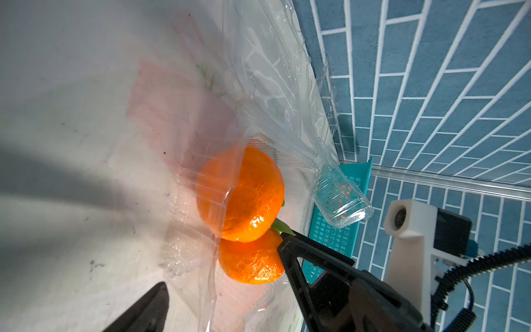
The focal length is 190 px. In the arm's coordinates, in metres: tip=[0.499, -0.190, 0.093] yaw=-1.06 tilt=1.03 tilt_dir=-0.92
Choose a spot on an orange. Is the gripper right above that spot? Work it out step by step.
Orange: at (249, 262)
Where the gripper would land: (168, 232)
Gap right in the picture ≈ 0.027 m
Gap up in the picture ≈ -0.023 m
Picture right, in the arm's axes = (cos(yaw), sin(yaw)) = (cos(-1.06), sin(-1.06)) = (0.489, -0.872)
Picture up, in the arm's axes = (-sin(yaw), cos(yaw)) = (0.872, 0.489)
Move = gap right × picture right + gap up × picture up = 0.027 × (0.489, -0.872) + (-0.023) × (0.872, 0.489) = (-0.007, -0.035) m
Target = tip + move = (0.499, -0.190) + (-0.007, -0.035) = (0.492, -0.225) m
Length of the move = √((-0.007)² + (-0.035)²) = 0.036 m
Lined up (within 0.02 m)? 0.036 ≥ 0.02, so no
